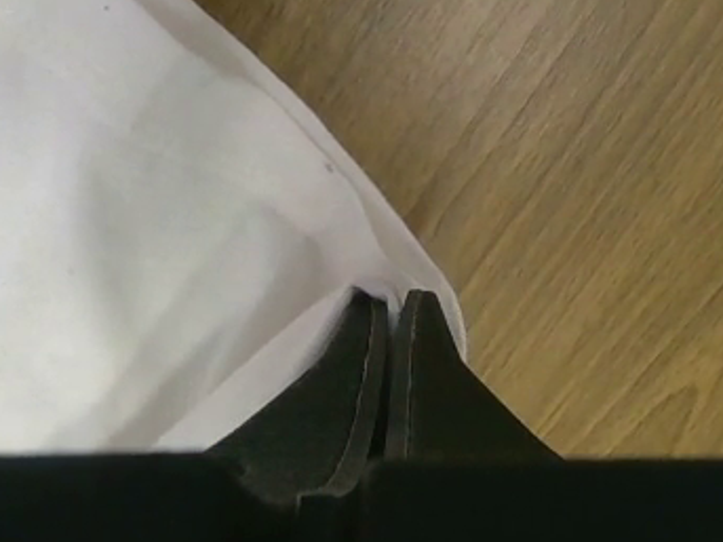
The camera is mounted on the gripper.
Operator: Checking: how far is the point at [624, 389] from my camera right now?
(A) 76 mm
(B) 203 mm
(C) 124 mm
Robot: B
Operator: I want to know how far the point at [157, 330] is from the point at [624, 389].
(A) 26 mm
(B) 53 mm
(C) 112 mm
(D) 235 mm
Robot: C
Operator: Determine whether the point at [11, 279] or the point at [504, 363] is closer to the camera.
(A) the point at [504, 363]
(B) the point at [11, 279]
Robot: B
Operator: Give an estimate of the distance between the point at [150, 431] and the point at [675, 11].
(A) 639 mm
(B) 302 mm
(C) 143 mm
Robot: C
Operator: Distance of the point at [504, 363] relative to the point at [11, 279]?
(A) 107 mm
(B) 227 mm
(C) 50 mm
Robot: A
